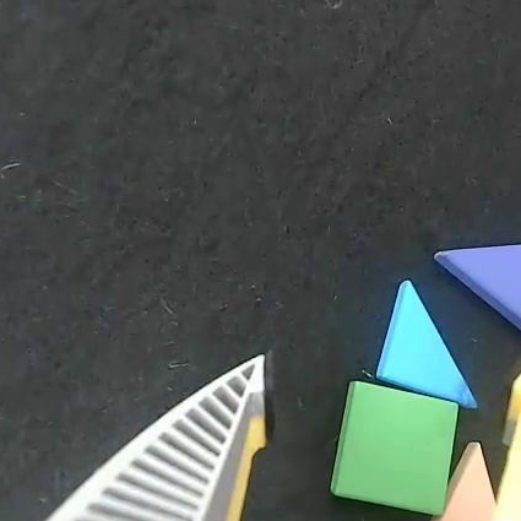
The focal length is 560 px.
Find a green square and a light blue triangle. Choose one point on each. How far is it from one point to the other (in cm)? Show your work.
Green square: at (395, 444), depth ~ 17.3 cm
Light blue triangle: at (418, 348), depth ~ 18.2 cm
Offset in the image plane ~ 3.0 cm
Depth offset = 18.2 - 17.3 = 0.9 cm
Straight-line distance = sqrt(offset in the image plane**2 + depth offset**2) = sqrt(3.0**2 + 0.9**2) = 3.1 cm
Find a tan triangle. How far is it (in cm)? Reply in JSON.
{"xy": [454, 514], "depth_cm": 17.3}
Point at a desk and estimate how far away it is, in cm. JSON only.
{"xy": [108, 185], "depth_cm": 18.2}
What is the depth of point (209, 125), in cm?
19.3
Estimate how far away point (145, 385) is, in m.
0.17
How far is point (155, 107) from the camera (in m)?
0.19
